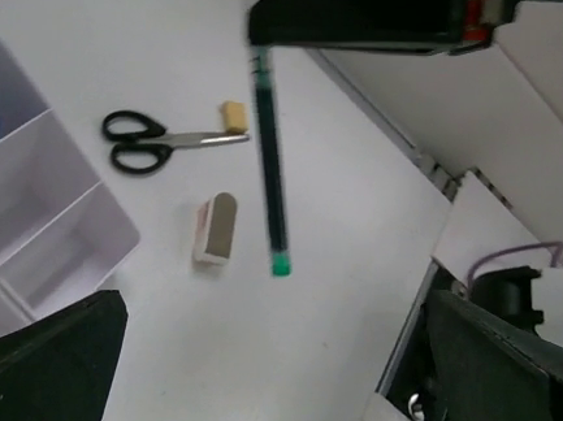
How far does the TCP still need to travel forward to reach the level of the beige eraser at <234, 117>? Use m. Along the gripper's pointing direction, the beige eraser at <234, 117> lies ahead of the fingertips by 0.362 meters.
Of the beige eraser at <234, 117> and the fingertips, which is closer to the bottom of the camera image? The fingertips are closer to the bottom edge than the beige eraser at <234, 117>.
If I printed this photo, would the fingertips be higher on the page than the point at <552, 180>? No.
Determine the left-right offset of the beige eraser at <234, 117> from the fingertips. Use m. The horizontal offset in the image from the tool tip to the beige eraser at <234, 117> is 0.057 meters to the left.
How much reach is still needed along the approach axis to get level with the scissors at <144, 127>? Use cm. The fingertips would draw even with the scissors at <144, 127> after a forward move of 30.9 centimeters.
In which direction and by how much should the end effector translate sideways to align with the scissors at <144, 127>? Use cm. The side offset from the fingertips to the scissors at <144, 127> works out to 13.6 centimeters to the left.
